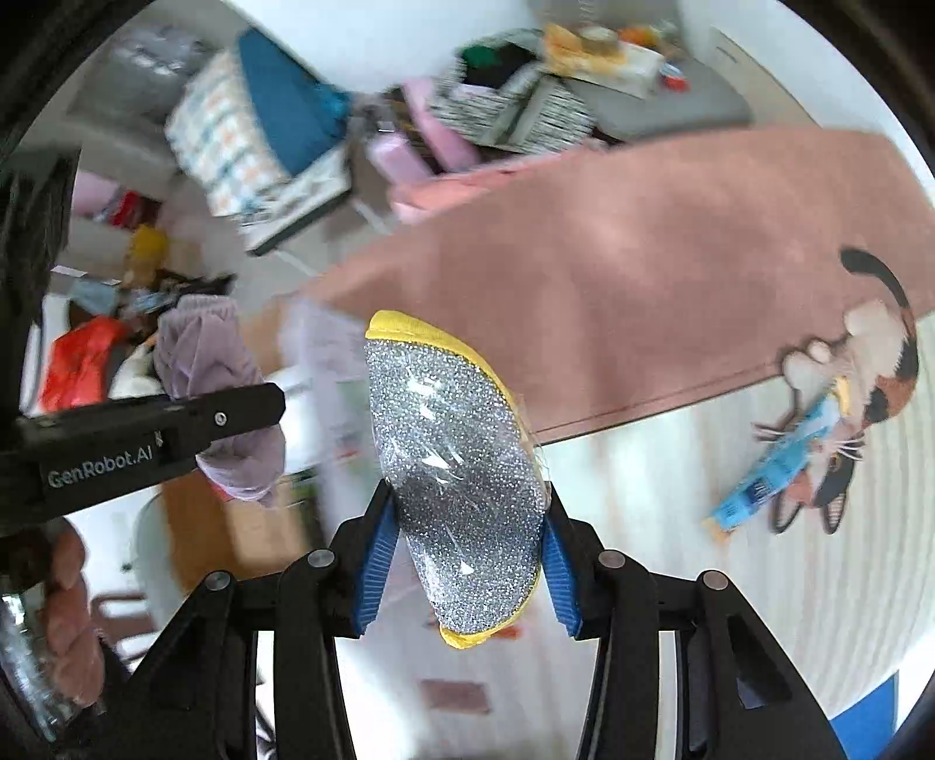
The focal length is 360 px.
**Question:** Would the silver glitter scrubbing sponge go between two walls 3 cm apart? (Y/N)
**Answer:** N

